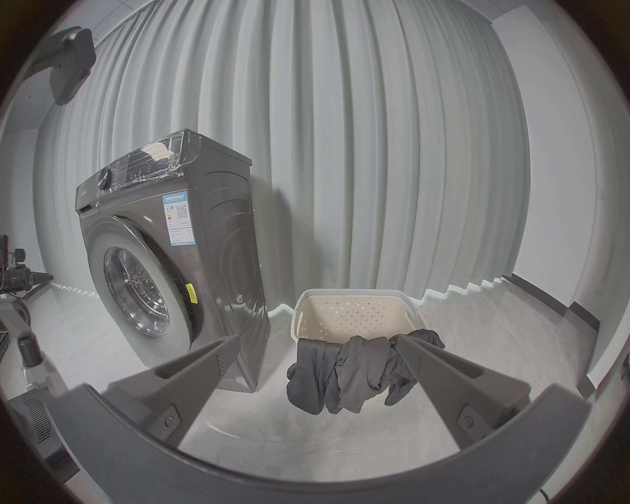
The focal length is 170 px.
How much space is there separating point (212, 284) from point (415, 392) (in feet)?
2.593

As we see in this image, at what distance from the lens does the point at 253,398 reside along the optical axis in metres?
0.502

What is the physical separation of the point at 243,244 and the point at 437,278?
48.41 inches

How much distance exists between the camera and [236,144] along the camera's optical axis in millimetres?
712

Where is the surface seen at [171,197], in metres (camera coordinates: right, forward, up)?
(-0.291, 0.274, 0.111)

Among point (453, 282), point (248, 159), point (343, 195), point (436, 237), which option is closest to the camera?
point (248, 159)

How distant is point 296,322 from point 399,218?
758 millimetres

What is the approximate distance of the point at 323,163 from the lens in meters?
0.788

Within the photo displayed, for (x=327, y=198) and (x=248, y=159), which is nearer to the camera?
(x=248, y=159)

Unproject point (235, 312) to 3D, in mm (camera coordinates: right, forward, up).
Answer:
(-234, 458, -176)

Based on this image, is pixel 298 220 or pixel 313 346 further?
pixel 298 220

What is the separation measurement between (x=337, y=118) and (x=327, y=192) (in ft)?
1.198

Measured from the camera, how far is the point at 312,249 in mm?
943

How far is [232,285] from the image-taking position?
45.6 cm

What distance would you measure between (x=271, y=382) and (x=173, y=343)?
408 mm

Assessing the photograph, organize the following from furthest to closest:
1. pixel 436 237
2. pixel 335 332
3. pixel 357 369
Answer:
pixel 436 237
pixel 335 332
pixel 357 369

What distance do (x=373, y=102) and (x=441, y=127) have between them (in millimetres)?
418

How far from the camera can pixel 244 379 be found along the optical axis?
1.545ft

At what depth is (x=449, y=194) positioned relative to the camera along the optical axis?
0.870 metres

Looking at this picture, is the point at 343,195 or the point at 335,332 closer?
the point at 335,332

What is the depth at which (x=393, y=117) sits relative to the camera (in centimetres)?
71.6

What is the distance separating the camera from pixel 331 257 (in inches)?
36.33

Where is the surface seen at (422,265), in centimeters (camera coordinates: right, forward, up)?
(67.1, 96.6, -8.2)
